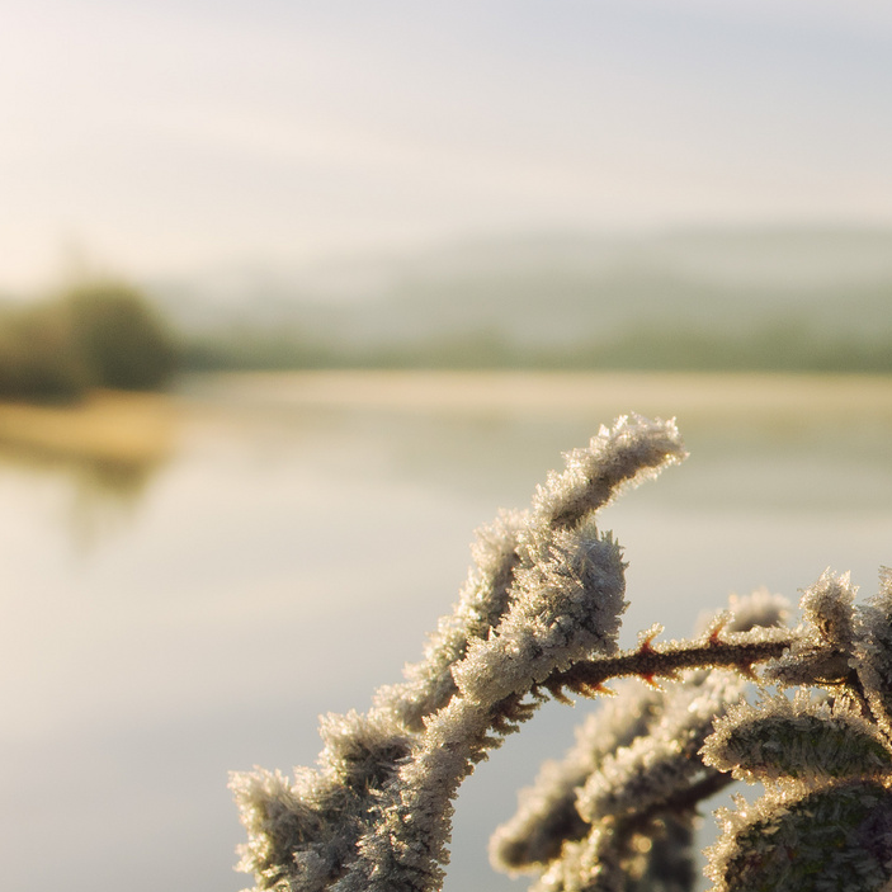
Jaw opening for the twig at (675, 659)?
0.004 meters.
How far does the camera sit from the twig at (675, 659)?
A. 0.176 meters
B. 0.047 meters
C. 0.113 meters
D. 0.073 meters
A
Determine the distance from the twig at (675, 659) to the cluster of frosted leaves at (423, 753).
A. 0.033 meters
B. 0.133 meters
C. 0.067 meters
A
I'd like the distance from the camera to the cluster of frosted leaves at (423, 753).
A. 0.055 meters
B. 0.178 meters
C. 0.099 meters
B
